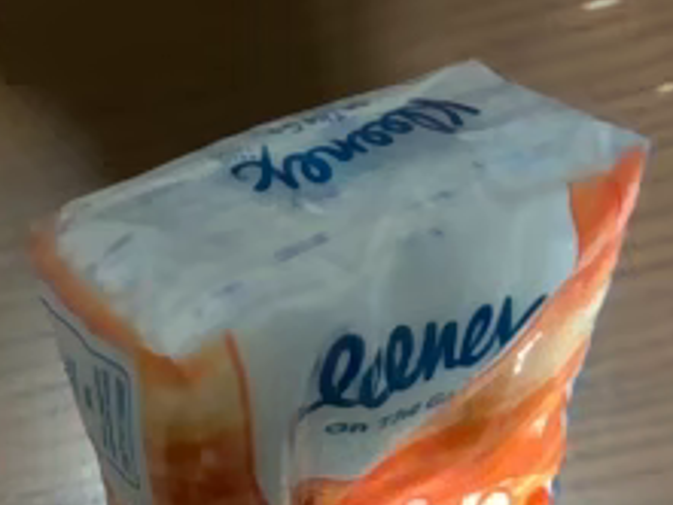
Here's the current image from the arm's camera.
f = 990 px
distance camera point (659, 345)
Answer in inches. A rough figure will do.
around 7 inches
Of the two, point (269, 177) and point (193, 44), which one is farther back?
point (193, 44)
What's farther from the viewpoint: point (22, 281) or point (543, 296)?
point (22, 281)
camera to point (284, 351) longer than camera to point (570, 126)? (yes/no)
no
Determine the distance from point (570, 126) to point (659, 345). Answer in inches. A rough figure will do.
around 3 inches
